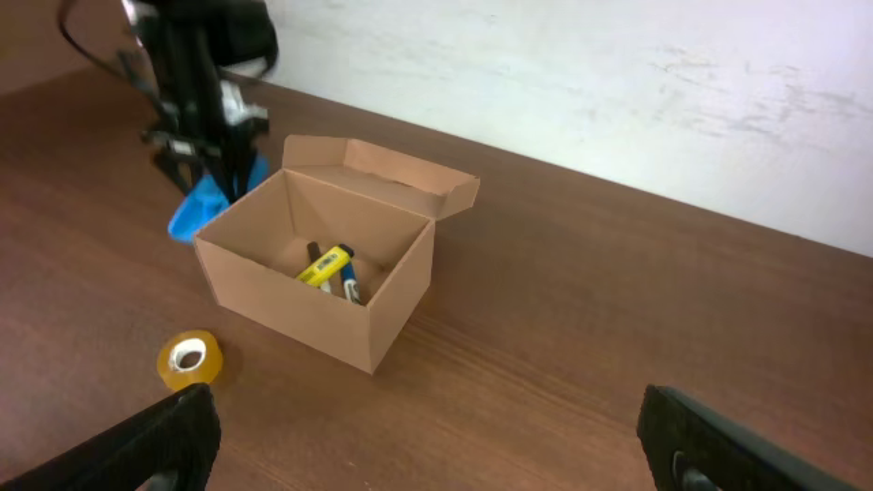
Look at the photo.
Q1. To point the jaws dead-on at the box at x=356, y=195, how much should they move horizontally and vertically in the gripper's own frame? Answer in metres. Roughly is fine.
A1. 0.08 m to the left, then 0.08 m down

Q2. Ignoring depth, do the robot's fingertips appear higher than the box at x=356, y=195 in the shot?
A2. no

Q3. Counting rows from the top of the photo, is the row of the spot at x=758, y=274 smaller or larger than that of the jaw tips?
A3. smaller

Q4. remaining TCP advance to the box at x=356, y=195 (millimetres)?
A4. 383 mm

